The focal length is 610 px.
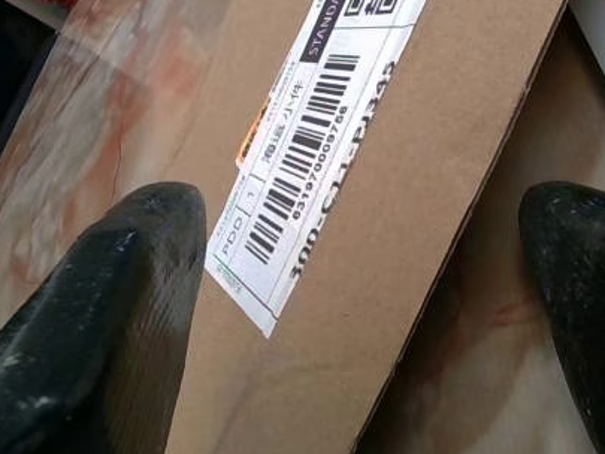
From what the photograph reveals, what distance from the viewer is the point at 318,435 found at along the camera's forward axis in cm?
10.6

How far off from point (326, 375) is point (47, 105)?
60.9 cm

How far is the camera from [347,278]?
114 mm

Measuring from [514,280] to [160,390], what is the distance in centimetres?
6.2

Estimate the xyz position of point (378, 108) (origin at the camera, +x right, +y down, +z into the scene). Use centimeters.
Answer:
(1.6, -2.5, 12.6)

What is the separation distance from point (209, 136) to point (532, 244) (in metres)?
0.13

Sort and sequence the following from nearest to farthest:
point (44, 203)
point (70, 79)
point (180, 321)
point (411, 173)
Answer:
point (180, 321) < point (411, 173) < point (44, 203) < point (70, 79)

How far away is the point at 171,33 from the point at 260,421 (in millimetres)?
287

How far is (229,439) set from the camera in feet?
0.41

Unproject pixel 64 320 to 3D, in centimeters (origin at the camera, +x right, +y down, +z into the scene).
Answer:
(-2.3, 0.9, 6.3)

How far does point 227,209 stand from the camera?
0.17 meters

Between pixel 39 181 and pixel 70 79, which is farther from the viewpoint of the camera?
pixel 70 79

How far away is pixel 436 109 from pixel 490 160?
1.9cm

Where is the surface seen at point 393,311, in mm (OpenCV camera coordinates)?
(15, 14, 101)

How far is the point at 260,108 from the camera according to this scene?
0.18m

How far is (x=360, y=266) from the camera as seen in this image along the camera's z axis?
0.366 ft

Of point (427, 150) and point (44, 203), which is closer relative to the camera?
point (427, 150)

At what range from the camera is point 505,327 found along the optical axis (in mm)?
103

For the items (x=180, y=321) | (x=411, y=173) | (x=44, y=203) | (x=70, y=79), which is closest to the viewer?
(x=180, y=321)

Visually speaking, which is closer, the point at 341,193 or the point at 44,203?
the point at 341,193

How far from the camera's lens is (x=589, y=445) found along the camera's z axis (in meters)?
0.09

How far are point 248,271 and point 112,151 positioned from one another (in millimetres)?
225

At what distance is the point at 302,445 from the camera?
0.11 metres
